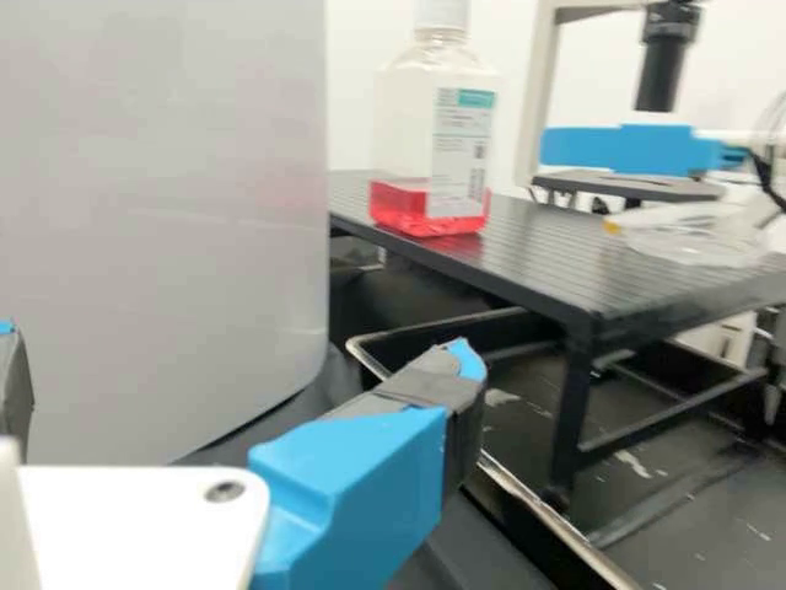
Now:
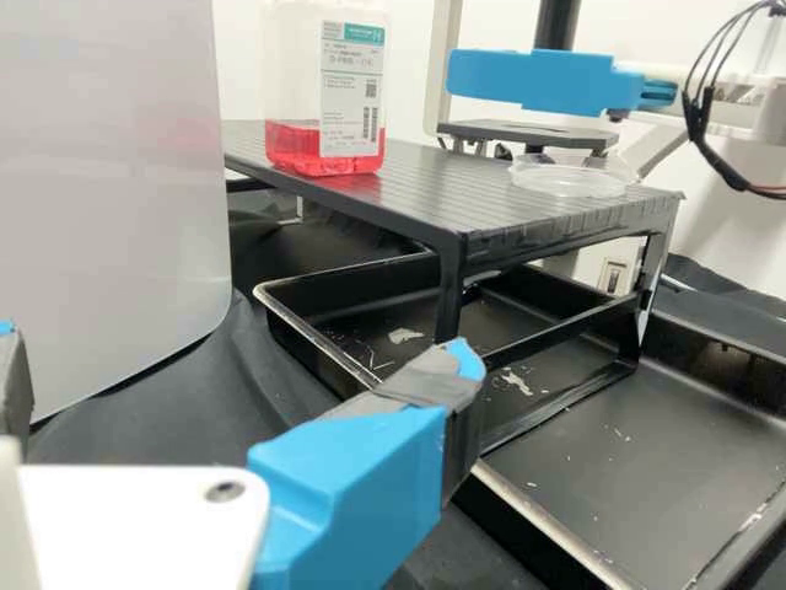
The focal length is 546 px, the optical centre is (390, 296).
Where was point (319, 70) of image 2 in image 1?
[432, 134]
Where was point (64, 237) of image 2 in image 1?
[185, 297]
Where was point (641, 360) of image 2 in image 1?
[768, 441]
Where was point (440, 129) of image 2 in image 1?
[535, 182]
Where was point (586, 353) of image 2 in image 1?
[706, 430]
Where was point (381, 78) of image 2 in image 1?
[489, 139]
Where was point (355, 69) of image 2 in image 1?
[465, 132]
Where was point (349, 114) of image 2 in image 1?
[457, 176]
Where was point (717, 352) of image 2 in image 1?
out of view
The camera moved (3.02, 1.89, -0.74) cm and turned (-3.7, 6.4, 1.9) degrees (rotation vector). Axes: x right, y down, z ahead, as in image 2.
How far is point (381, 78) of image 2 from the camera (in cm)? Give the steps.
Same point in image 1: (489, 139)
Lens distortion: small
With the camera's turn undone = (489, 139) rotated by (3.7, -6.4, -1.9) degrees = (423, 100)
Shift in x = 423 − 381 = 42 px
Pixels from centre = 423 − 390 = 33 px
Depth = (focal length × move right − pixels from centre × move ahead) ÷ shift = (546 × 3.02 − 33 × (-0.74)) ÷ 42 = (1648.92 − (-24.42)) ÷ 42 = 1673.34 ÷ 42 = 39.8 cm
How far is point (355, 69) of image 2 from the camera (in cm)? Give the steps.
Same point in image 1: (465, 132)
Lens distortion: small
With the camera's turn undone = (465, 132) rotated by (3.7, -6.4, -1.9) degrees = (398, 93)
Shift in x = 398 − 355 = 43 px
Pixels from centre = 398 − 390 = 8 px
Depth = (focal length × move right − pixels from centre × move ahead) ÷ shift = (546 × 3.02 − 8 × (-0.74)) ÷ 43 = (1648.92 − (-5.92)) ÷ 43 = 1654.84 ÷ 43 = 38.5 cm
